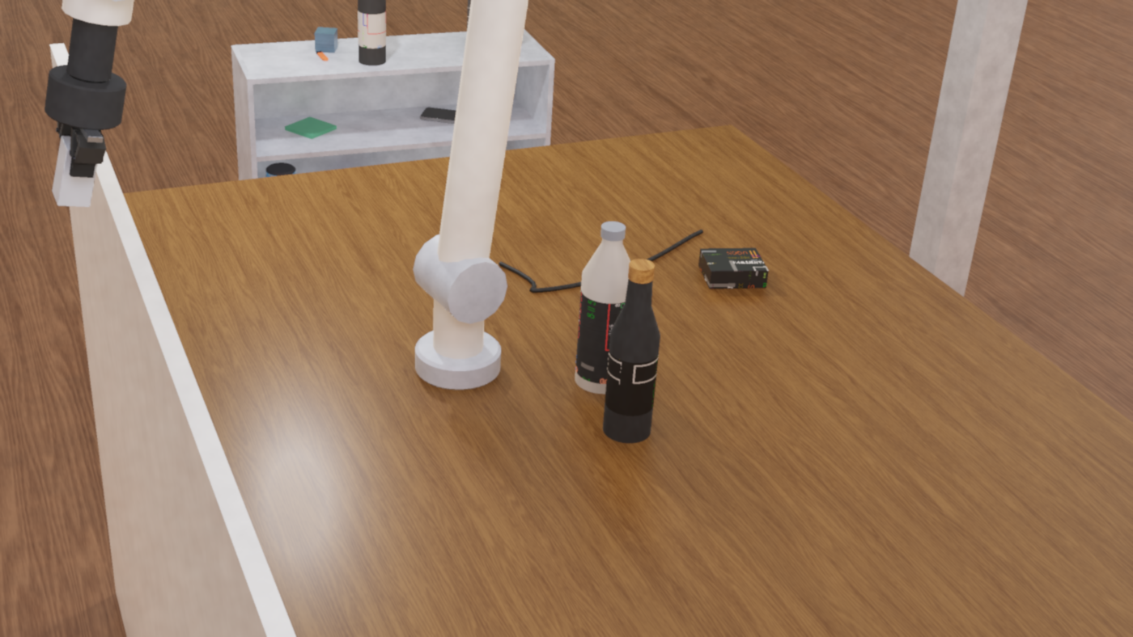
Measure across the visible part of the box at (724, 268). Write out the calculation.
Physical size ≈ 9.8 cm
Opposite edges: (700, 268), (766, 268)
Size in the image = 766 - 700 = 66 px
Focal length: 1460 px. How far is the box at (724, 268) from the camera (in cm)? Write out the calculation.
Depth = focal length · physical size / size in the image = 1460 · 9.8 / 66 = 216.8 cm
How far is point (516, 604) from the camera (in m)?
1.512
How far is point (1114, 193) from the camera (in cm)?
462.1
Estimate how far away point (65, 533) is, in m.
2.841
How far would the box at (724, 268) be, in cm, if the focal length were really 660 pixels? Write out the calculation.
Depth = focal length · physical size / size in the image = 660 · 9.8 / 66 = 98.0 cm
